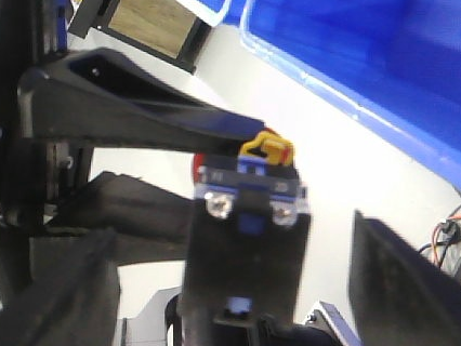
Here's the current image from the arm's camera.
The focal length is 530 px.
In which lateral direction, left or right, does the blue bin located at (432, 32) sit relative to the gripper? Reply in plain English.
Relative to the end effector, the blue bin located at (432, 32) falls on the right.

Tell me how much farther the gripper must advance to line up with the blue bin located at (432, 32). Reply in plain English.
Along the tool axis, the blue bin located at (432, 32) sits beyond the tool tip by 39.2 centimetres.

